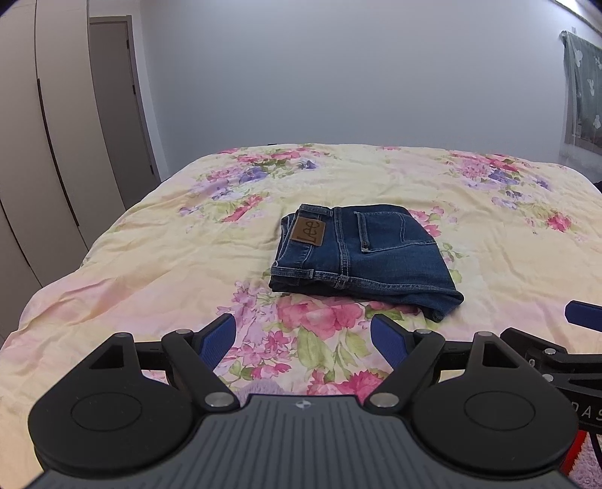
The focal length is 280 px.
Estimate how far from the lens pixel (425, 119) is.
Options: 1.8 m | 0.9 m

1.8 m

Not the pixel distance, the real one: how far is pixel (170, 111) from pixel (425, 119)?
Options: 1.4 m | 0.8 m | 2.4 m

2.4 m

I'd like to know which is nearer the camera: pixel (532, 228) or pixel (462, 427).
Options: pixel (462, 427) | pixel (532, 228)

pixel (462, 427)

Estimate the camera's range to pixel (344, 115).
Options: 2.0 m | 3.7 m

2.0 m

